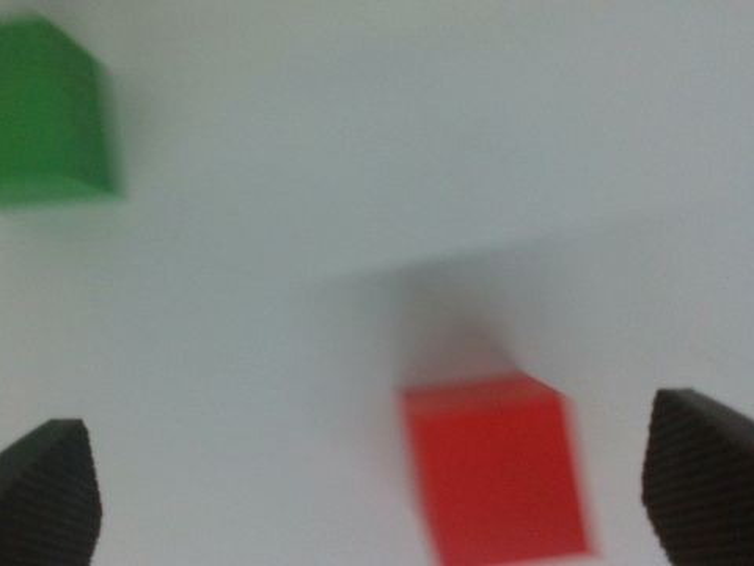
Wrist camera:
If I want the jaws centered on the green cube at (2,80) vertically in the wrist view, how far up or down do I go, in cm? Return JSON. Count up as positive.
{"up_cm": 5}
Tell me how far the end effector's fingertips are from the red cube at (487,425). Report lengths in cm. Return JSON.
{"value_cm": 10}
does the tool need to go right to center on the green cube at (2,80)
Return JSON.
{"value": false}
